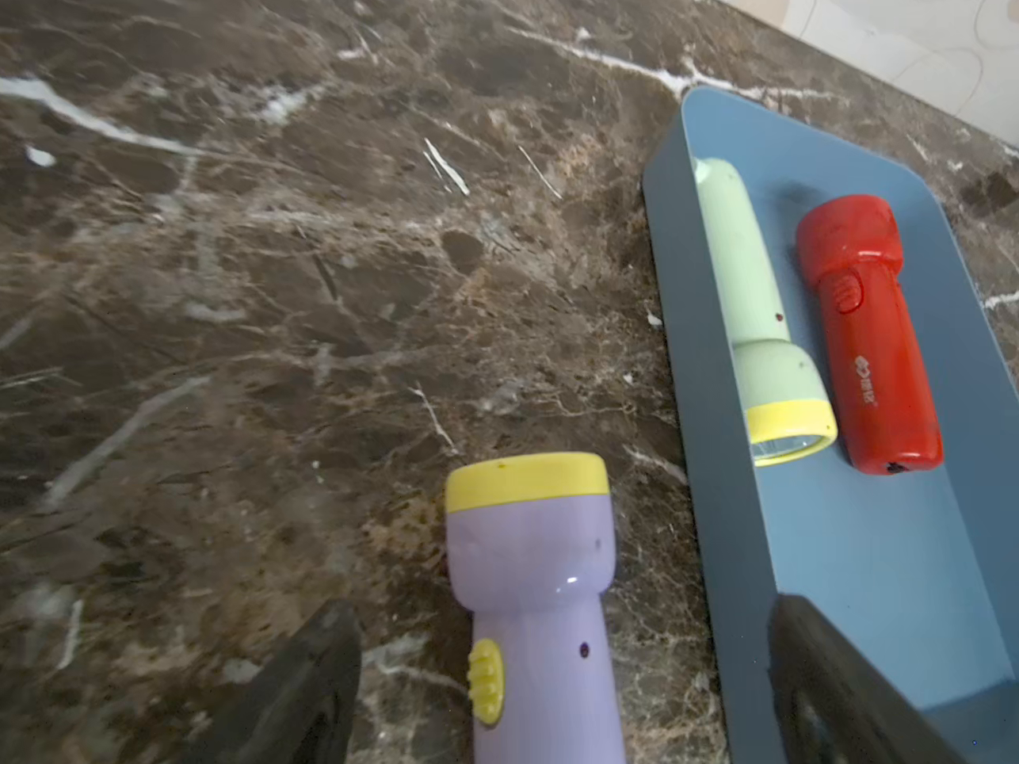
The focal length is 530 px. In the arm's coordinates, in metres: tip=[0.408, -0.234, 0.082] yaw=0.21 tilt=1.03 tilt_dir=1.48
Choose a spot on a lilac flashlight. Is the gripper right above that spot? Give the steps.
Lilac flashlight: pixel (529, 507)
Going straight down, the gripper lands at: (484, 629)
Error right in the picture ≈ 0.004 m
Error up in the picture ≈ 0.025 m
Picture right, in the arm's axes = (cos(yaw), sin(yaw)) = (cos(0.21), sin(0.21)) = (0.978, 0.208)
Picture up, in the arm's axes = (-sin(yaw), cos(yaw)) = (-0.208, 0.978)
Move = error right × picture right + error up × picture up = 0.004 × (0.978, 0.208) + 0.025 × (-0.208, 0.978) = (-0.001, 0.025) m
Goal = tip + move = (0.408, -0.234) + (-0.001, 0.025) = (0.407, -0.209) m
Distance to move = √((-0.001)² + 0.025²) = 0.025 m
Lined up (within 0.02 m)? 0.025 ≥ 0.02, so no
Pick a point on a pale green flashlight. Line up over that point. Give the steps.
Pale green flashlight: pixel (788, 411)
Going straight down, the gripper lands at: (484, 629)
Error right in the picture ≈ 0.095 m
Error up in the picture ≈ 0.060 m
Picture right, in the arm's axes = (cos(yaw), sin(yaw)) = (cos(0.21), sin(0.21)) = (0.978, 0.208)
Picture up, in the arm's axes = (-sin(yaw), cos(yaw)) = (-0.208, 0.978)
Move = error right × picture right + error up × picture up = 0.095 × (0.978, 0.208) + 0.060 × (-0.208, 0.978) = (0.080, 0.078) m
Goal = tip + move = (0.408, -0.234) + (0.080, 0.078) = (0.488, -0.156) m
Distance to move = √(0.080² + 0.078²) = 0.112 m
Lined up before the move (within 0.02 m)? 0.112 ≥ 0.02, so no
